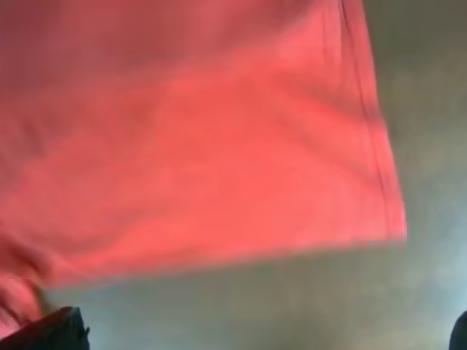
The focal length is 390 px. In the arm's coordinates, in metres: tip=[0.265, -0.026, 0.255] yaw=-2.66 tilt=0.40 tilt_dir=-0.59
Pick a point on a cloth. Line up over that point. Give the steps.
Cloth: pixel (136, 132)
Where the gripper would land: (328, 203)
Gap right in the image ≈ -0.185 m
Gap up in the image ≈ 0.064 m
Image right, in the arm's axes = (cos(yaw), sin(yaw)) = (cos(-2.66), sin(-2.66)) = (-0.886, -0.463)
Image up, in the arm's axes = (-sin(yaw), cos(yaw)) = (0.463, -0.886)
Move = gap right × image right + gap up × image up = -0.185 × (-0.886, -0.463) + 0.064 × (0.463, -0.886) = (0.194, 0.029) m
Target = tip + move = (0.265, -0.026) + (0.194, 0.029) = (0.459, 0.003) m
Length of the move = √(0.194² + 0.029²) = 0.196 m
Lined up already (within 0.02 m)? 0.196 ≥ 0.02, so no
